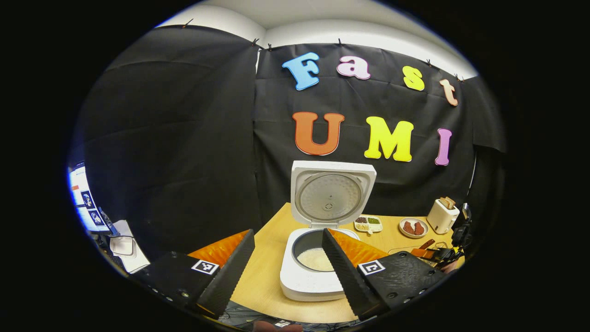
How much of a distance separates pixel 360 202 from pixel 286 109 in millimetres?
772

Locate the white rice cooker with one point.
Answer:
[304, 286]

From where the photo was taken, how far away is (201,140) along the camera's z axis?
0.615 metres

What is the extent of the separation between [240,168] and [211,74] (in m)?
0.676

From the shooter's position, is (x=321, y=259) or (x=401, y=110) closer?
(x=321, y=259)

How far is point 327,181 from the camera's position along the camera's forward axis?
14.53 inches

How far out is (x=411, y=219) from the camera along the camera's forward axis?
1.860ft

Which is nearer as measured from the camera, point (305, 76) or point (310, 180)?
point (310, 180)

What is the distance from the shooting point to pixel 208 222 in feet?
2.181

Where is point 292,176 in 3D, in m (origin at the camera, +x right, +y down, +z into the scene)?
(-0.006, 0.024, 0.364)

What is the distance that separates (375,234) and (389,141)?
0.594 meters

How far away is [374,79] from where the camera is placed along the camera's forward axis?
0.671 m

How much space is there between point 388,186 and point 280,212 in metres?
0.659

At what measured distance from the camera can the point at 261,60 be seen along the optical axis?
812 millimetres

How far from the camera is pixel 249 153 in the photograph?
910mm

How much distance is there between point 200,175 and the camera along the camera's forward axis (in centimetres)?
62.8

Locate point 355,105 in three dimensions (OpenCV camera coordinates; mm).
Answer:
(366, -426, 766)

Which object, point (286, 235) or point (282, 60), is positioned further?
point (282, 60)

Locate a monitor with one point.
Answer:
(85,198)
